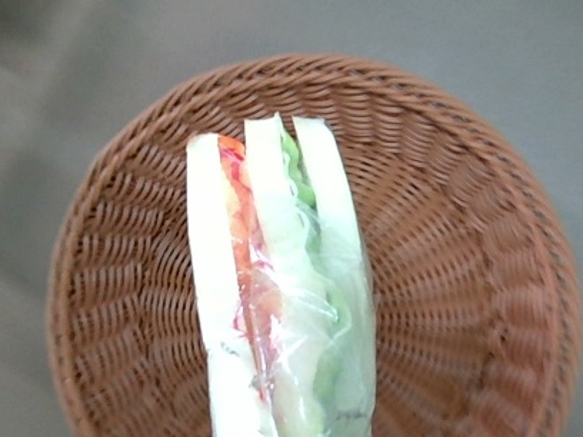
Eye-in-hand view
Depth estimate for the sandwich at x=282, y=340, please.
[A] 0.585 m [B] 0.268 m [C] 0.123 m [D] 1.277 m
C
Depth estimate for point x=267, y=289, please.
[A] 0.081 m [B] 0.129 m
B
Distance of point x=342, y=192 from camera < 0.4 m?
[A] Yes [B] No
A
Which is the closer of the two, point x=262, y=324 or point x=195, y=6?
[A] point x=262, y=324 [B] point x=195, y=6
A
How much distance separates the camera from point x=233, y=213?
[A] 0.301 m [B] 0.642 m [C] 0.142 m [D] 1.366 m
C
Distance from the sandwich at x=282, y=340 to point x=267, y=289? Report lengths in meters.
0.013 m
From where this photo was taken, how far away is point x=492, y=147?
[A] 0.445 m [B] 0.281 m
B
